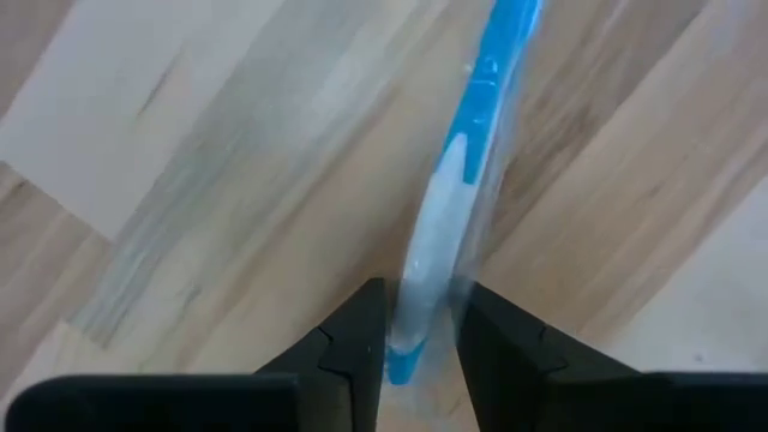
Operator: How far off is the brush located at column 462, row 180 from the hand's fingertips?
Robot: 1.3 inches.
